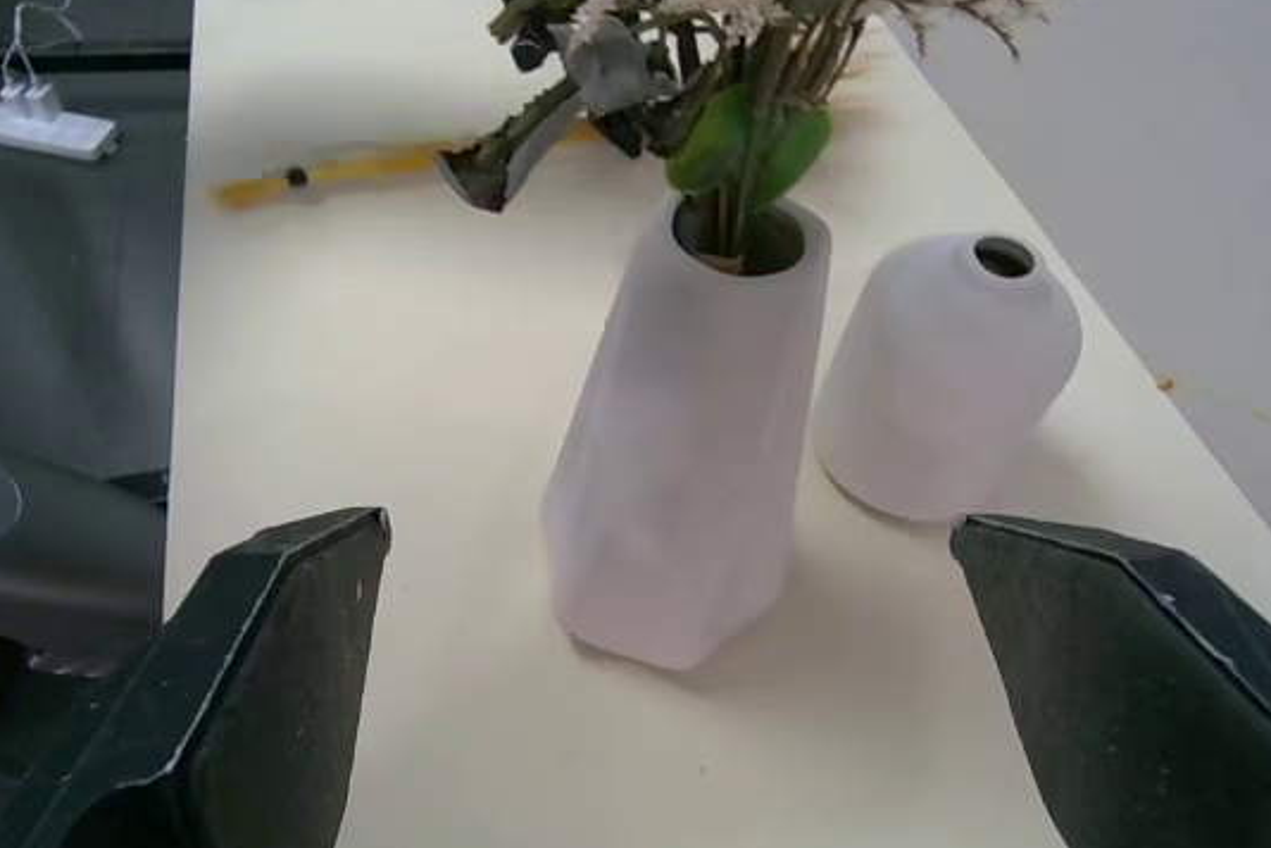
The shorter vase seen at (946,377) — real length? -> Best guess, 101 millimetres.
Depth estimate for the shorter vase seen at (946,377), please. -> About 287 millimetres from the camera.
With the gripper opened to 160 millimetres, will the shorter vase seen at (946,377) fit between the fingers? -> Yes.
